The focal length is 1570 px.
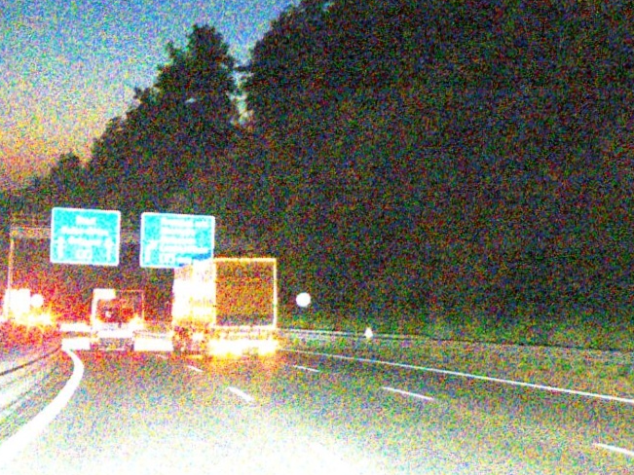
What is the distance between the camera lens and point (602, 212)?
55199 millimetres

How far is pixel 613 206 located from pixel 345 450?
1457 inches

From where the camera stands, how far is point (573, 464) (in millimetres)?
17571

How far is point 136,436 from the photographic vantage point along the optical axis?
71.3 ft

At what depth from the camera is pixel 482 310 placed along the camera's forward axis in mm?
68011

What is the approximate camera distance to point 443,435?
72.6 feet

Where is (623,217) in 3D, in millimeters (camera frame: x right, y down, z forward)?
(10206, -612, 53001)

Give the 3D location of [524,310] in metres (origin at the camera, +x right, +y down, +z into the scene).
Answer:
(8.35, 2.82, 63.72)

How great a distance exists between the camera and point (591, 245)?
185ft

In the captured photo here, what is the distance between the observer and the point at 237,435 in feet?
72.4

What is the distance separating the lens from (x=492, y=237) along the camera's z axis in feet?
227

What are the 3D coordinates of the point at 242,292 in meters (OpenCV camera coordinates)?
(-2.95, 2.06, 61.65)

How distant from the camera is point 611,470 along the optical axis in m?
16.8
